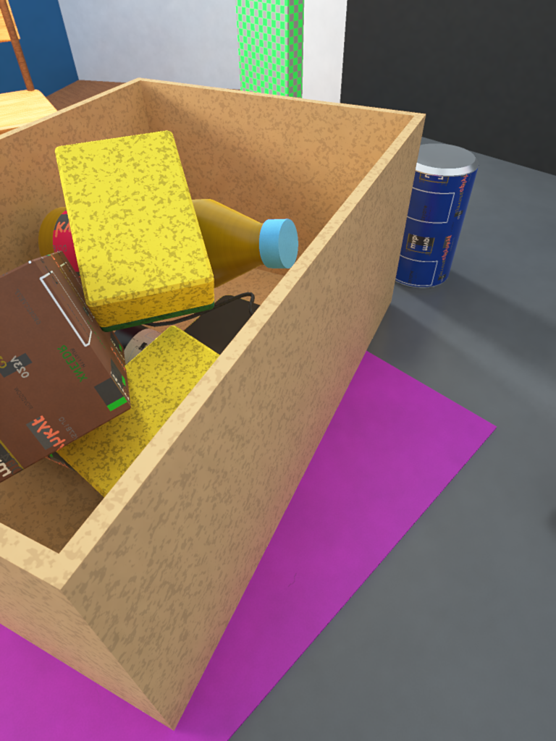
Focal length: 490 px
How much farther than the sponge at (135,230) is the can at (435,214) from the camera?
7.3 in
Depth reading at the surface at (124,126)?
17.2 in
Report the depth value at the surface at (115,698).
9.7 in
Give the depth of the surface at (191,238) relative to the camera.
10.0 in
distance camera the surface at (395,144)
12.6 in
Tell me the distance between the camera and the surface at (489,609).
10.9 in
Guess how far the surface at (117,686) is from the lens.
8.4 in
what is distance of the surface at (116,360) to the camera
10.1 in
